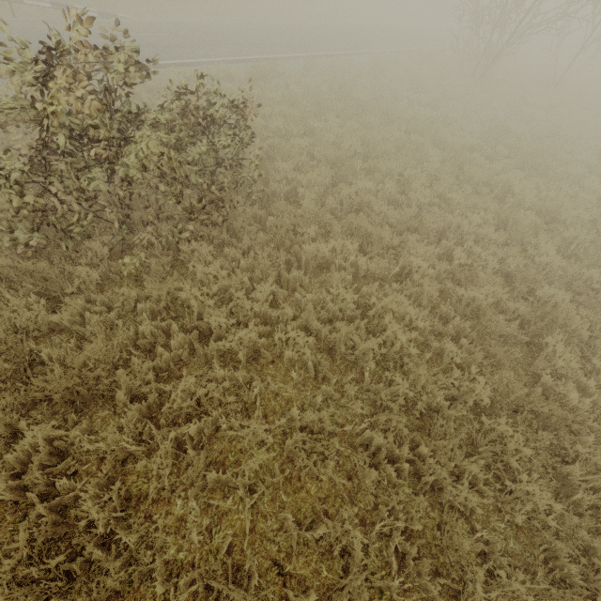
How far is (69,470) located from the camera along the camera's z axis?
3.22m

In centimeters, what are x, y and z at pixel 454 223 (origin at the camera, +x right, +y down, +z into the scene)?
(325, -163, 631)

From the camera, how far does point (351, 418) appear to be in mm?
3951

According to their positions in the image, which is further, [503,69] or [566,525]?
[503,69]

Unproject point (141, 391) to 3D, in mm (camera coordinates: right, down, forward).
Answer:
(-1928, 1098, 3641)

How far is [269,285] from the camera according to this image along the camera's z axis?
4980 mm

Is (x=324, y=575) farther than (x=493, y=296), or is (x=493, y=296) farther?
(x=493, y=296)

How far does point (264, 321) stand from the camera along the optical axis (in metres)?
4.79

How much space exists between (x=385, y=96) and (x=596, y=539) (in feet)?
44.8

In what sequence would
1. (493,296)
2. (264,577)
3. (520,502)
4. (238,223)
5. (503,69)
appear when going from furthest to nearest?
(503,69) > (238,223) > (493,296) > (520,502) > (264,577)

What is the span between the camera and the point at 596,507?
3.61 m

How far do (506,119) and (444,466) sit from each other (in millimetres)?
15290

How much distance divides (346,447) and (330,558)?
1.08 meters

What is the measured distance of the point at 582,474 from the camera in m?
3.60

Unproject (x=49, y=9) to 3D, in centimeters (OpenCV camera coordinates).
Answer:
(-1278, -1479, 1529)

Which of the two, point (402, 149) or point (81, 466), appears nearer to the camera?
point (81, 466)

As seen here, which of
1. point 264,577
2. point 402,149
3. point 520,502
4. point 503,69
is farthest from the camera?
point 503,69

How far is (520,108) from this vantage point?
13.3 meters

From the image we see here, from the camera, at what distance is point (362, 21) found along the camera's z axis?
27766 mm

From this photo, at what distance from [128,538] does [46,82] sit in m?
5.06

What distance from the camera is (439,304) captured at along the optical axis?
5504 millimetres

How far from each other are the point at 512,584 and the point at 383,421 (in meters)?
1.74
